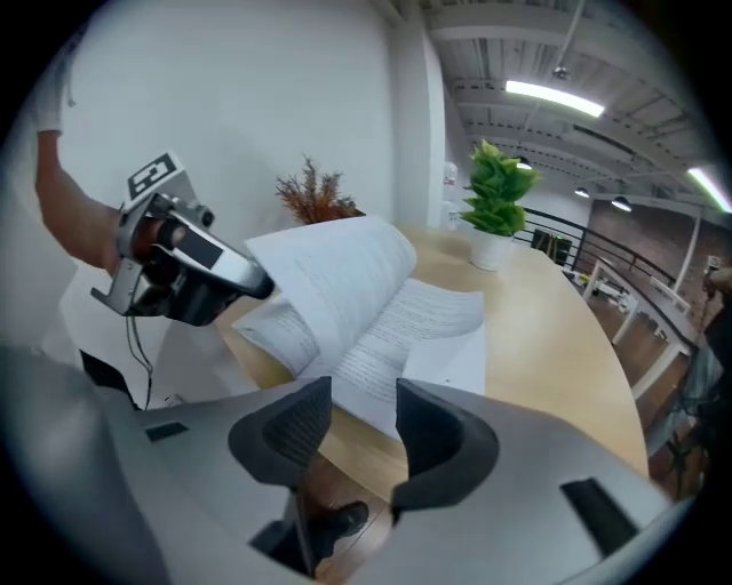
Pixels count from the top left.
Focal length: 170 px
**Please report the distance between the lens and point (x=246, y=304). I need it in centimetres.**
About 30.1 centimetres from the camera.

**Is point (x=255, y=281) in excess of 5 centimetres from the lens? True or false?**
true

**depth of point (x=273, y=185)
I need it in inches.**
Maybe 21.8 inches.

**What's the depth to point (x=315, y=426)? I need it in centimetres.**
It's about 8.5 centimetres away.

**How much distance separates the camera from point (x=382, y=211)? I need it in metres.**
I'd say 1.209 metres.

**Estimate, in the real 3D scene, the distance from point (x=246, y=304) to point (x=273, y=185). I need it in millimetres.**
It comes to 515 millimetres.

